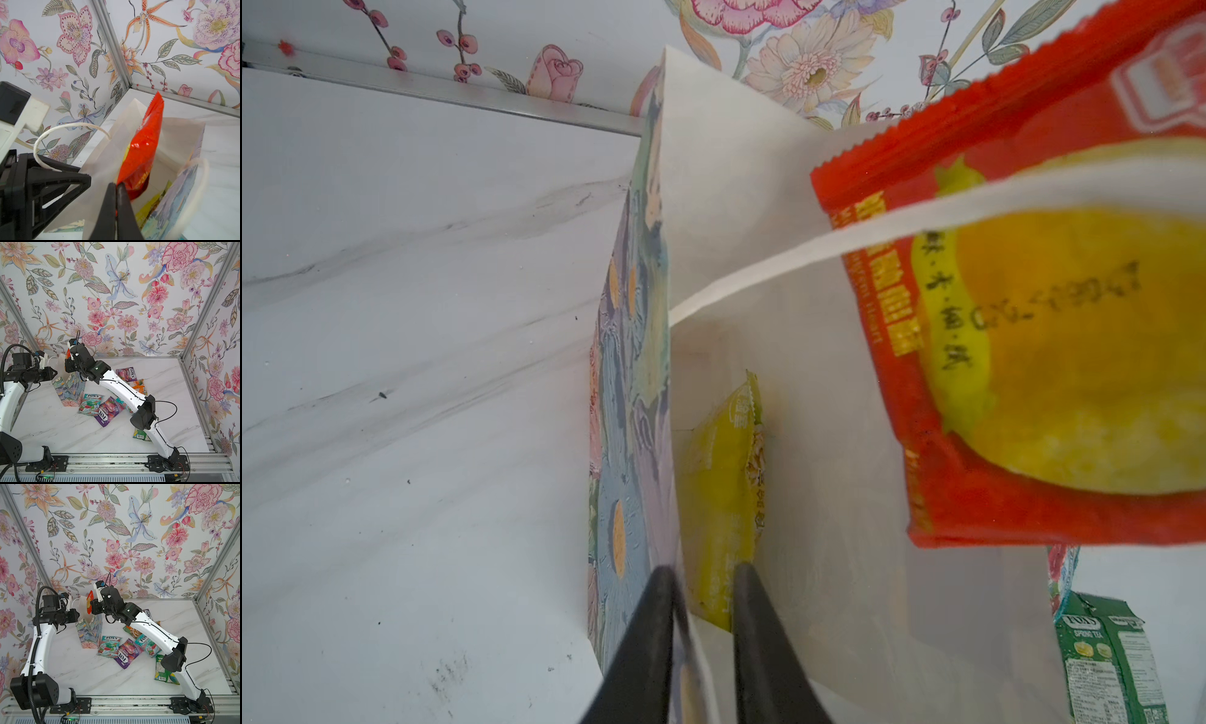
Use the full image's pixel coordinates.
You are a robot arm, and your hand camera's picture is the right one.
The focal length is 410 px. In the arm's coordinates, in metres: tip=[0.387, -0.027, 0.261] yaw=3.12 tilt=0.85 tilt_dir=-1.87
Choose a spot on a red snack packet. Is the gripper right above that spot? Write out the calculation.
Red snack packet: pixel (1076, 318)
Spot straight below the gripper: (604, 537)
Offset right in the image: about 0.050 m
Offset up in the image: about 0.045 m
Image right, in the arm's axes = (cos(yaw), sin(yaw)) = (cos(3.12), sin(3.12)) = (-1.000, 0.022)
Image up, in the arm's axes = (-sin(yaw), cos(yaw)) = (-0.022, -1.000)
Move = offset right * image right + offset up * image up = 0.050 * (-1.000, 0.022) + 0.045 * (-0.022, -1.000) = (-0.051, -0.044) m
Target = tip + move = (0.387, -0.027) + (-0.051, -0.044) = (0.336, -0.071) m
Distance to move = sqrt((-0.051)^2 + (-0.044)^2) = 0.067 m
Lined up (within 0.02 m)? 0.067 >= 0.02, so no
